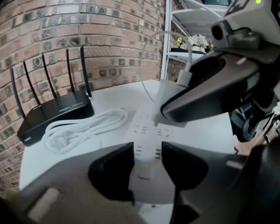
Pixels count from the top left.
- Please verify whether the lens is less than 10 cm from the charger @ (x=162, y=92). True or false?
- True.
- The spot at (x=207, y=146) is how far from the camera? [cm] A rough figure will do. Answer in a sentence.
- In camera coordinates, the spot at (x=207, y=146) has a depth of 12 cm.
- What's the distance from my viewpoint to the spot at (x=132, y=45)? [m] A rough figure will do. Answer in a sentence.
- The spot at (x=132, y=45) appears at a camera distance of 0.39 m.
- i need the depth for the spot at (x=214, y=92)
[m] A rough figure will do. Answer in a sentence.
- The spot at (x=214, y=92) appears at a camera distance of 0.04 m.
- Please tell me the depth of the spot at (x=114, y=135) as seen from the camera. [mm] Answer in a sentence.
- The camera is separated from the spot at (x=114, y=135) by 163 mm.
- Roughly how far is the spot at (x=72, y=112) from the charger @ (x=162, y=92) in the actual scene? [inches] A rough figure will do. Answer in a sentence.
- distance from the spot at (x=72, y=112) to the charger @ (x=162, y=92) is roughly 8 in
